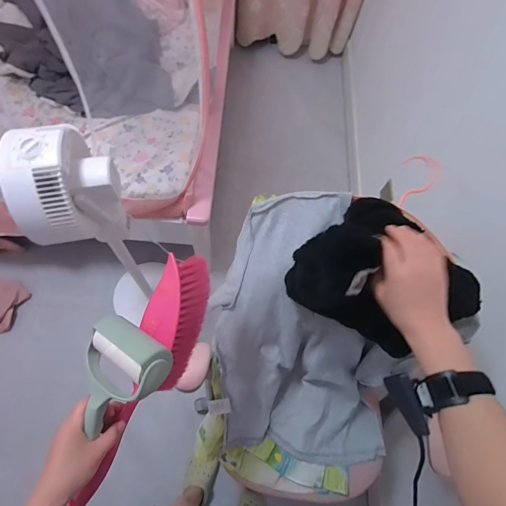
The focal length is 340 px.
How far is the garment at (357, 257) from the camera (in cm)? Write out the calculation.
Endpoints: (351, 202), (477, 313)
True size ≈ 24.7 cm
Apparent size = √((477 − 351)² + (313 − 202)²) = 168 px
Distance = focal length × true size ÷ apparent size = 340 × 24.7 ÷ 168 = 50.0 cm
